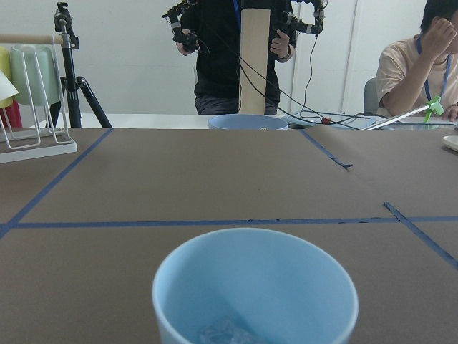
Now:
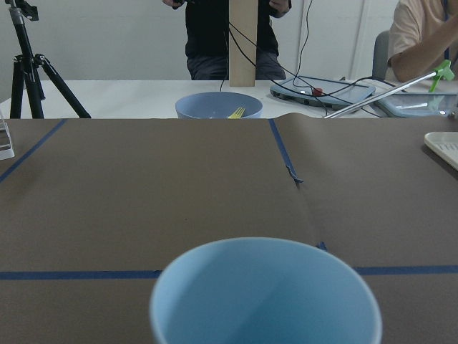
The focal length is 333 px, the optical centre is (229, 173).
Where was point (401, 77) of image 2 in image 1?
[394, 113]
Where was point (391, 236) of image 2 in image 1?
[443, 198]
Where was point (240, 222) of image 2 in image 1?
[309, 190]
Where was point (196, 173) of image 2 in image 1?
[252, 162]
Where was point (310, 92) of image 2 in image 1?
[319, 121]
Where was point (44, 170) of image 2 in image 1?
[111, 159]
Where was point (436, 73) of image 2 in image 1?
[429, 106]
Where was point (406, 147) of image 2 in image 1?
[428, 147]
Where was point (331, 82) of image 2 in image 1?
[335, 115]
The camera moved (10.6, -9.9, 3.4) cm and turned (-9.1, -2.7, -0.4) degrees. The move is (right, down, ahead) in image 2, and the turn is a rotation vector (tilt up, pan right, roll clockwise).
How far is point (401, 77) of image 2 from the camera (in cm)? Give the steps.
Match in image 1: (394, 113)
Lens distortion: small
With the camera's turn undone = (394, 113) rotated by (9.1, 2.7, 0.4) degrees = (422, 55)
Shift in y = 55 - 77 = -22 px
Pixels from centre = 55 - 173 = -118 px
Depth = (focal length * move down - pixels from centre * move ahead) / shift = (333 * (-9.9) - (-118) * 3.4) / (-22) = (-3296.7 - (-401.2)) / (-22) = -2895.5 / (-22) = 131.6 cm
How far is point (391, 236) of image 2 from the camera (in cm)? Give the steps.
Match in image 1: (443, 198)
Lens distortion: small
With the camera's turn undone = (443, 198) rotated by (9.1, 2.7, 0.4) degrees = (466, 147)
Shift in y = 147 - 236 = -89 px
Pixels from centre = 147 - 173 = -26 px
Depth = (focal length * move down - pixels from centre * move ahead) / shift = (333 * (-9.9) - (-26) * 3.4) / (-89) = (-3296.7 - (-88.4)) / (-89) = -3208.3 / (-89) = 36.0 cm
